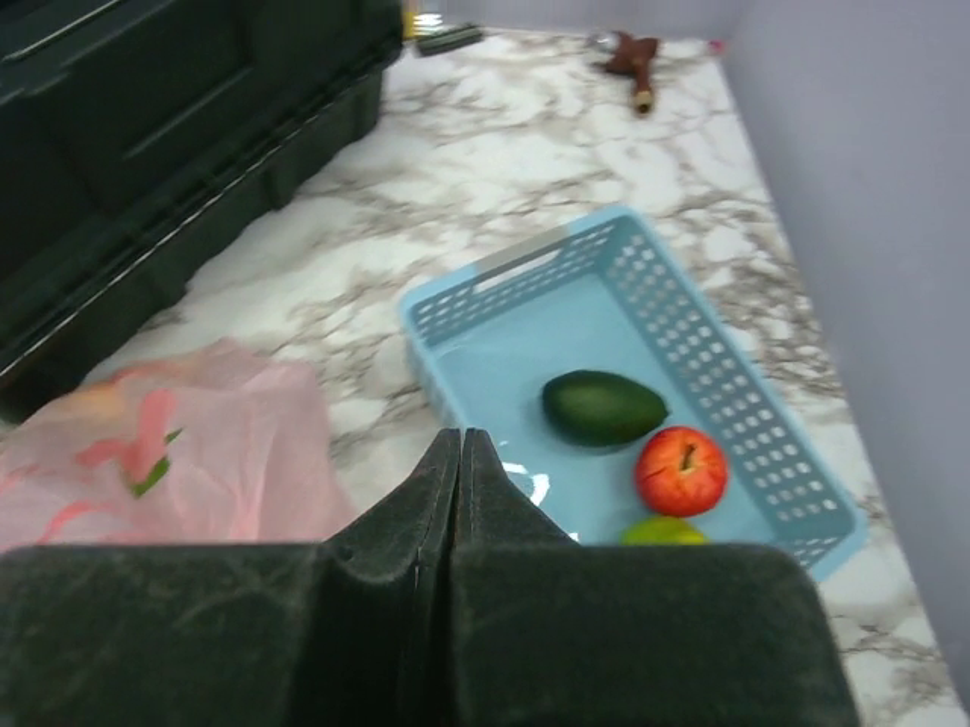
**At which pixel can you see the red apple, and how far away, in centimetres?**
681,470, 41.0 centimeters

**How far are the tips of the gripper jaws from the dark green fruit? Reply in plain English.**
The straight-line distance between the gripper tips and the dark green fruit is 28.8 centimeters.

